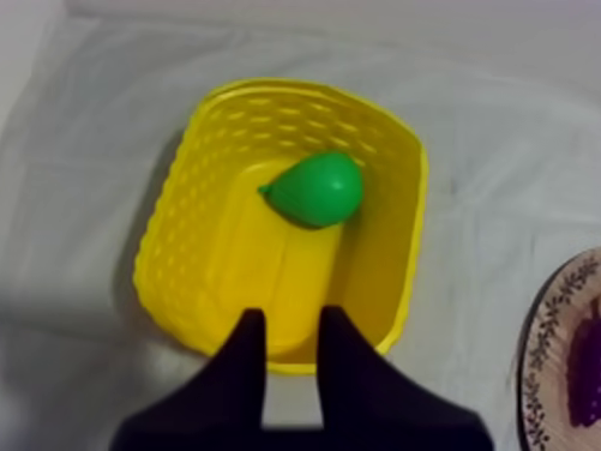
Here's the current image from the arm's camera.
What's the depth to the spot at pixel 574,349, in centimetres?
42.3

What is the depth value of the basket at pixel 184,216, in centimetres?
37.4

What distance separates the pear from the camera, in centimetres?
41.3

